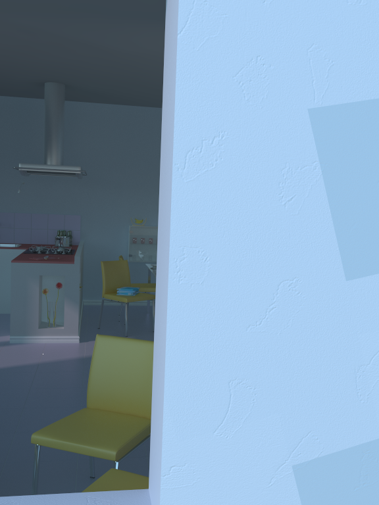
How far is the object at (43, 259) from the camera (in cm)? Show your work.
Endpoints: (28, 259), (61, 259)
Actual size ≈ 31.1 cm
Size in pixels = 61 − 28 = 33 px
Focal length ≈ 580 px
Distance = focal length × actual size / size in pixels = 580 × 31.1 / 33 = 546.6 cm
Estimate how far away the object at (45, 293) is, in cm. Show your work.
Endpoints: (43, 288), (50, 326)
Actual size ≈ 35.1 cm
Size in pixels = √((50 − 43)² + (326 − 288)²) = 39 px
Distance = focal length × actual size / size in pixels = 580 × 35.1 / 39 = 522.0 cm
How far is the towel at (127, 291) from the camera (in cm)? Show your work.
Endpoints: (117, 291), (138, 291)
Actual size ≈ 22.2 cm
Size in pixels = 138 − 117 = 21 px
Distance = focal length × actual size / size in pixels = 580 × 22.2 / 21 = 613.1 cm
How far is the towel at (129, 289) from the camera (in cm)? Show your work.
Endpoints: (117, 289), (139, 289)
Actual size ≈ 22.7 cm
Size in pixels = 139 − 117 = 22 px
Distance = focal length × actual size / size in pixels = 580 × 22.7 / 22 = 598.5 cm
